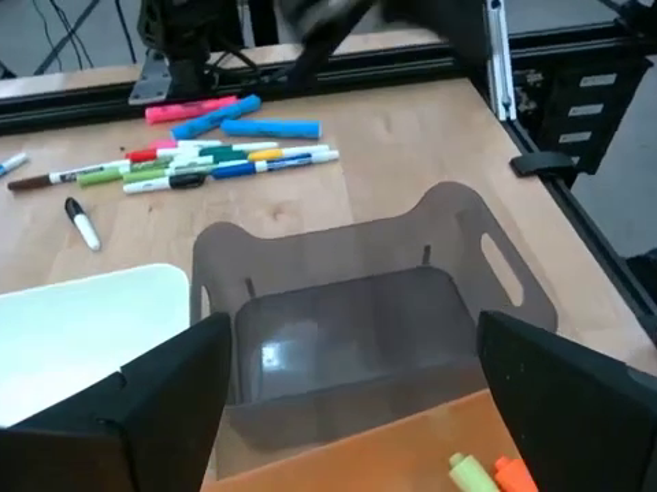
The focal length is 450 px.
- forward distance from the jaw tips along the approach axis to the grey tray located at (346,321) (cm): 19.9
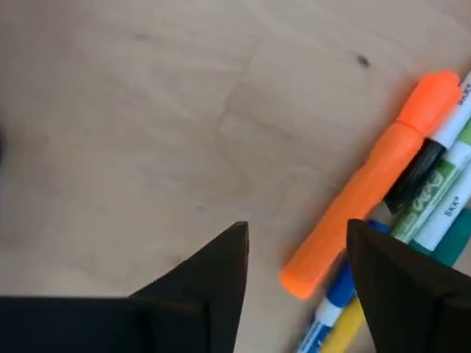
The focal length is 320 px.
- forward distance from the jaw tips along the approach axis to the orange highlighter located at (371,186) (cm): 4.7
